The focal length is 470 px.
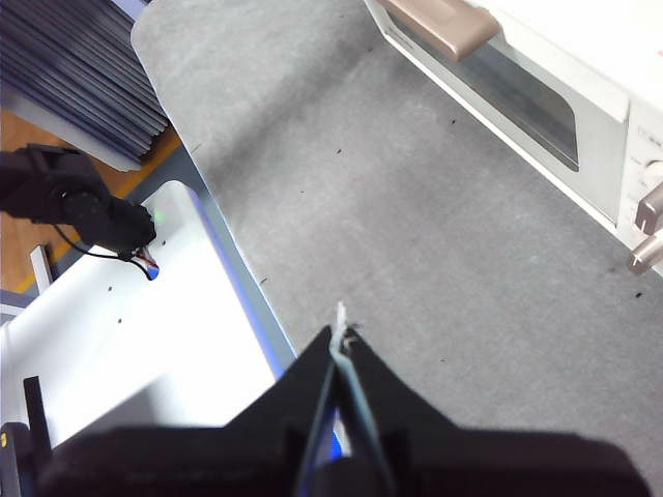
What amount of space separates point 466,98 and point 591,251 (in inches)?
6.17

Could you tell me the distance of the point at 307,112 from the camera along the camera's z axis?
53.0cm

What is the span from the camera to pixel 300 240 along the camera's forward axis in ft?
1.575

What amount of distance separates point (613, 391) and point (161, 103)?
0.630m

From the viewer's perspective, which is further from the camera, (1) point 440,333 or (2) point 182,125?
(2) point 182,125

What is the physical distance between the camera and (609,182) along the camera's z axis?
0.887 feet

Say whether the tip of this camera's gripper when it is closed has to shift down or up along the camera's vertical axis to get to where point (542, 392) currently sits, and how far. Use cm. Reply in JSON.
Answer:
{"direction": "down", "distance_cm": 8.1}

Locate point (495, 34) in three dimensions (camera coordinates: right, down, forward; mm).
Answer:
(80, -110, 242)

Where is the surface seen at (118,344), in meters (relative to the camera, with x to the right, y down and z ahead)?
(-0.259, 0.114, 0.551)

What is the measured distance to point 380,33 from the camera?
51.8 centimetres

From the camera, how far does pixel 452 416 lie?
1.197 feet

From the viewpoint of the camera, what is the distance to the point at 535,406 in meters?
0.342

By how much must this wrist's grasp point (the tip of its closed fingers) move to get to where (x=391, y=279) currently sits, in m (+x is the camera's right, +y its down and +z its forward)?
(0.047, 0.003, 0.289)

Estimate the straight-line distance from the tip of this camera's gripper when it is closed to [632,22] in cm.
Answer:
17.6

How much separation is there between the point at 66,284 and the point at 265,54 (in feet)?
1.317

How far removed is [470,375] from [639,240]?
154 millimetres

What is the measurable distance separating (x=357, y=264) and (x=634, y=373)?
23.1 cm

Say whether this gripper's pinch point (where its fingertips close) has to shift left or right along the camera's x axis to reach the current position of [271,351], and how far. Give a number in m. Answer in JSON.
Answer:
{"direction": "left", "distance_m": 0.066}

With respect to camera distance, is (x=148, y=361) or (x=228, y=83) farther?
(x=228, y=83)

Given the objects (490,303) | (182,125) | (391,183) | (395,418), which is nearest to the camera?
(395,418)

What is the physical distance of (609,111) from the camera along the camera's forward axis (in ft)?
0.689

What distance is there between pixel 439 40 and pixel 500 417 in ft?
0.874

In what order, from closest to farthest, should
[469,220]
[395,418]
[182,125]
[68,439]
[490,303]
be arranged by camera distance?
[395,418] < [490,303] < [469,220] < [68,439] < [182,125]

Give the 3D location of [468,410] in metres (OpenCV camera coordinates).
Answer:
(0.099, 0.126, 0.361)

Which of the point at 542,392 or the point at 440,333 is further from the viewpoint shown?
the point at 440,333

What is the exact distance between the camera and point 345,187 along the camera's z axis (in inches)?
18.73

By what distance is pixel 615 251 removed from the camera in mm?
349
